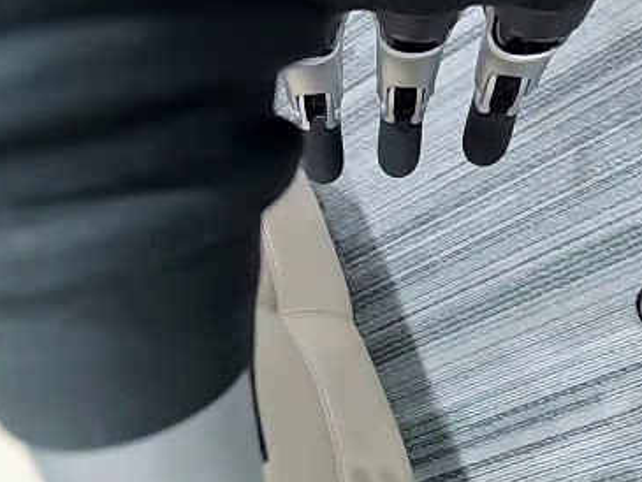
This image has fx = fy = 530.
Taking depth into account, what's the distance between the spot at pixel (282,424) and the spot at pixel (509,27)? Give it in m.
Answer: The distance from the spot at pixel (282,424) to the spot at pixel (509,27) is 0.362 meters.
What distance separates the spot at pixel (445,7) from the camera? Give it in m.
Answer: The distance from the camera to the spot at pixel (445,7) is 0.085 meters.
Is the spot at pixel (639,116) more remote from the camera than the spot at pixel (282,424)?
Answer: yep
